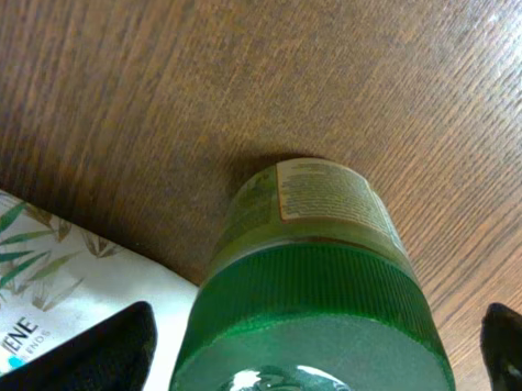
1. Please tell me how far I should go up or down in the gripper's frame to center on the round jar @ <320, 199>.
You'd move 0.9 inches up.
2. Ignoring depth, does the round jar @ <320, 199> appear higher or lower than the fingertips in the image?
The round jar @ <320, 199> is higher in the image.
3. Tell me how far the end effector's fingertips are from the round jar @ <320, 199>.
My estimate: 1.4 inches.
